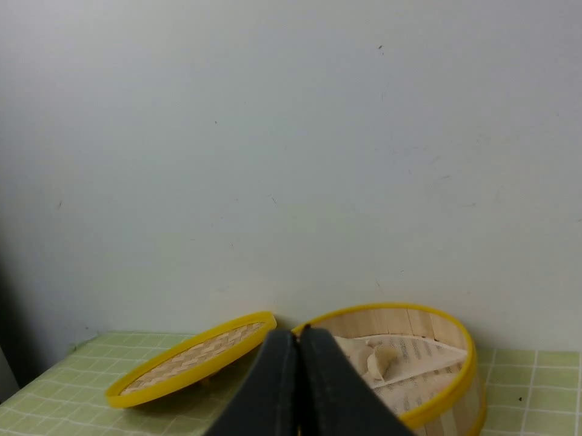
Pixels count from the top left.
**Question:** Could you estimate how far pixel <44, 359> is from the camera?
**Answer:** Pixel <44, 359> sits about 128cm away.

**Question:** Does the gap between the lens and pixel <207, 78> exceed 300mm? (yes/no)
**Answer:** Yes.

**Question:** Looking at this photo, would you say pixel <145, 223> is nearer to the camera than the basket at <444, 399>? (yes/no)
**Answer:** No.

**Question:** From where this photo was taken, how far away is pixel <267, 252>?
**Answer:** 83cm.

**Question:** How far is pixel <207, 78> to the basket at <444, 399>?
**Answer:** I get 51cm.

